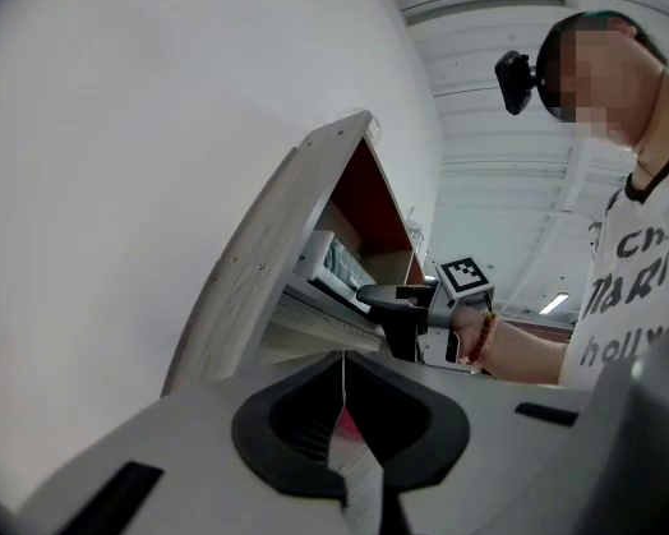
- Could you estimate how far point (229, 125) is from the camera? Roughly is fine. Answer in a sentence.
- From the viewpoint of this photo, point (229, 125) is 210 millimeters away.
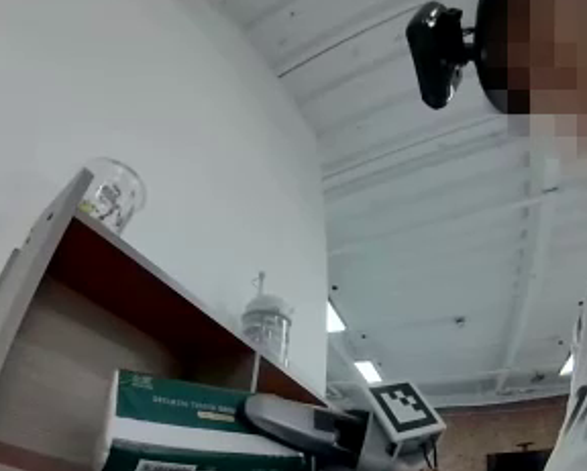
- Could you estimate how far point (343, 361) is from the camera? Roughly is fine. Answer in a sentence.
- From the viewpoint of this photo, point (343, 361) is 4289 millimeters away.
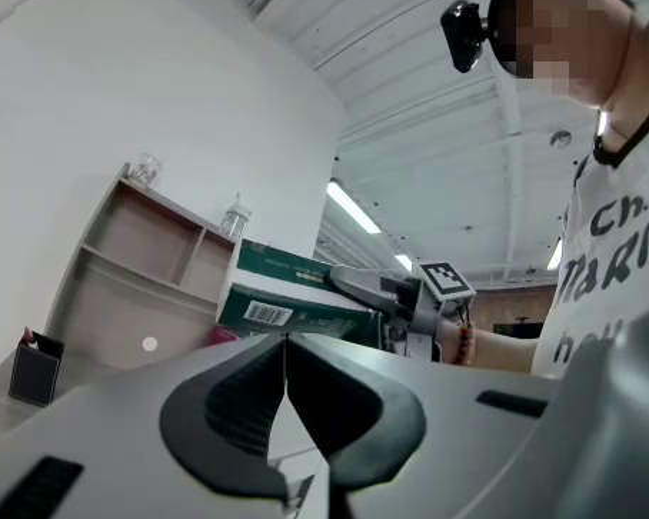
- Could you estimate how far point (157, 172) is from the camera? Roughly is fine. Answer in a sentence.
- From the viewpoint of this photo, point (157, 172) is 536 millimeters away.
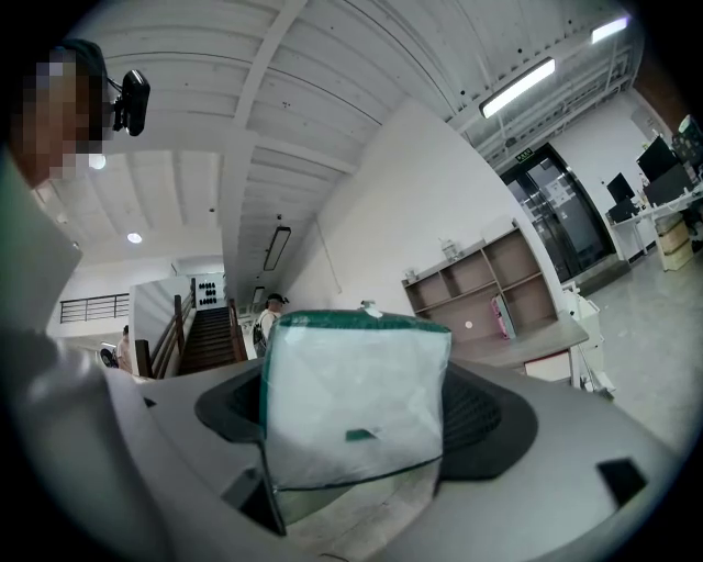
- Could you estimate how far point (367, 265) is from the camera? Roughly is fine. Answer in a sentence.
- From the viewpoint of this photo, point (367, 265) is 1753 millimeters away.
